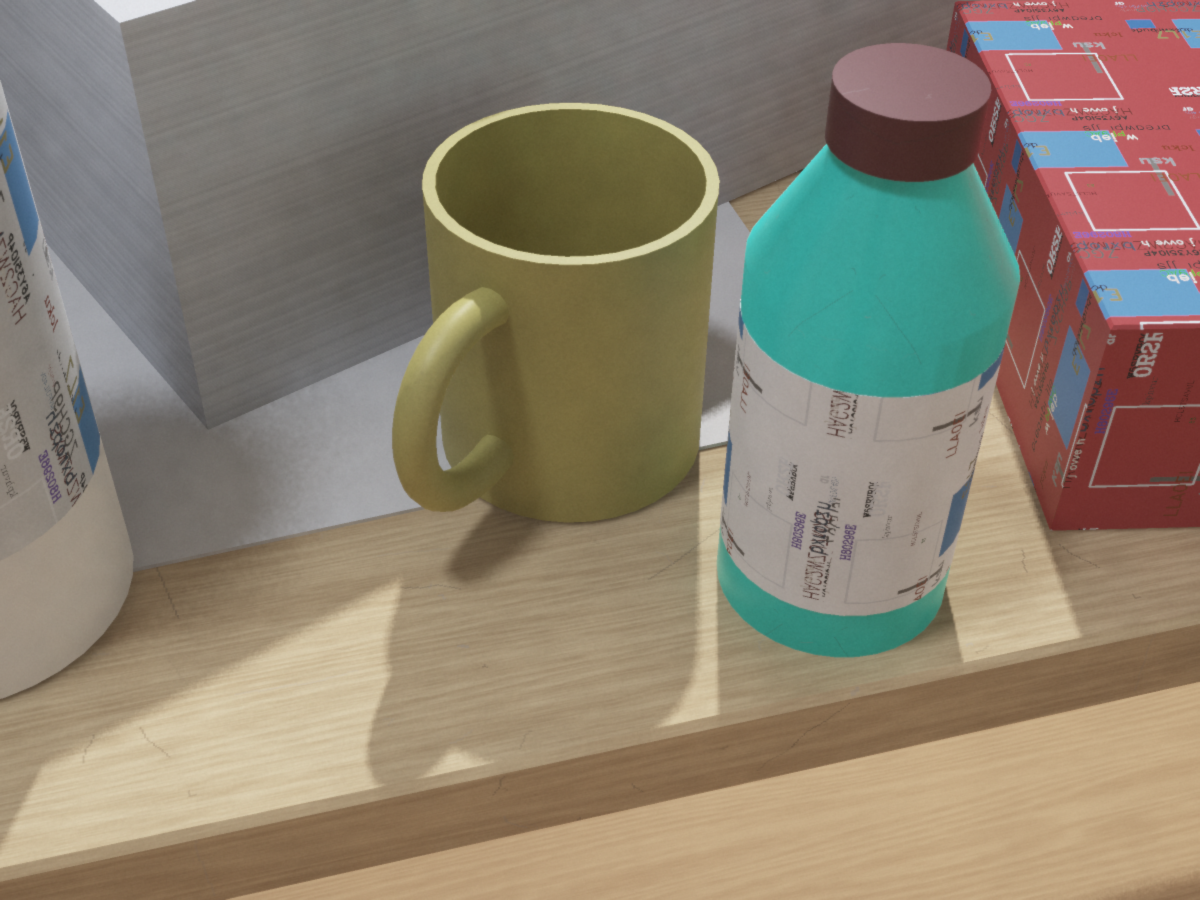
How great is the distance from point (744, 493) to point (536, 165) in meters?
0.11

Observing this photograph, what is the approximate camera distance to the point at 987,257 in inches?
11.82

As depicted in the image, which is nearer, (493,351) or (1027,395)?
(493,351)

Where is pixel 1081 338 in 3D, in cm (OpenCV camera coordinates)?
(11.6, -2.7, 36.6)

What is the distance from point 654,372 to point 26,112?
204 mm

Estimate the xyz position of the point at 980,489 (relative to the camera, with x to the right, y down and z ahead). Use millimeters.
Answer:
(101, 10, 403)

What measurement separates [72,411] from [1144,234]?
0.26m

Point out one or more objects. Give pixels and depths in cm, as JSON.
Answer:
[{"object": "bottle", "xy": [866, 362], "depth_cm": 30.0}]

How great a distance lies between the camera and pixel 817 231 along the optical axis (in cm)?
29.9

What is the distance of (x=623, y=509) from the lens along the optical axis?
1.285 feet

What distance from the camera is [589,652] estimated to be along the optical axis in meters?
0.36

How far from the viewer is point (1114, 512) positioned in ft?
1.27

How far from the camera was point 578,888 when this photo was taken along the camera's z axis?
1.11 m

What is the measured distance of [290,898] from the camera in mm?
1105

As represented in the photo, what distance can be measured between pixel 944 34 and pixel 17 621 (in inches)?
14.20

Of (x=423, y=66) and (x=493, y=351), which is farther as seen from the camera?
(x=423, y=66)

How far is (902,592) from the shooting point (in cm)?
34.8

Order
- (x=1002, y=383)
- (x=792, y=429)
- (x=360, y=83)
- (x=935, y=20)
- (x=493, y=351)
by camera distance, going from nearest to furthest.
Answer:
(x=792, y=429), (x=493, y=351), (x=360, y=83), (x=1002, y=383), (x=935, y=20)
